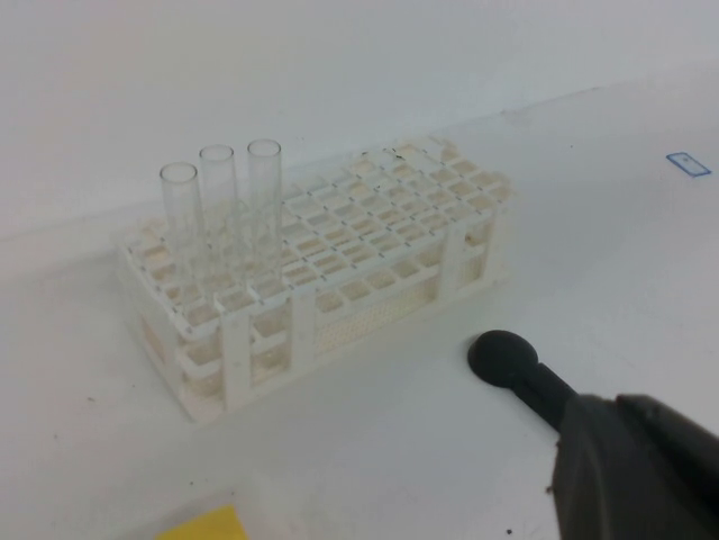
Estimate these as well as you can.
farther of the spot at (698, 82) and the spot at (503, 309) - the spot at (698, 82)
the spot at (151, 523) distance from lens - 0.359 m
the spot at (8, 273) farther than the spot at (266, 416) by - 0.104 m
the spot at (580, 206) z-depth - 0.610 m
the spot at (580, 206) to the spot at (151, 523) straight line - 0.438 m
